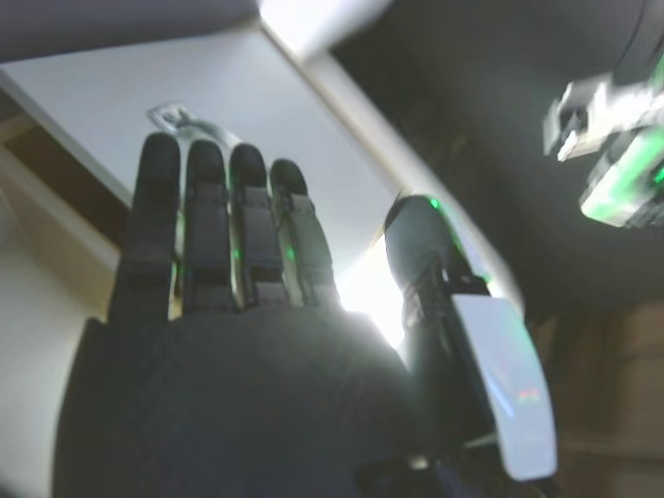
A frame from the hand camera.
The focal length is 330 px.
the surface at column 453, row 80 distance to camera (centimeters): 74.6
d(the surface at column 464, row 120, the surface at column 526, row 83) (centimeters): 14.9
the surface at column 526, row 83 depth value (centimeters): 68.9
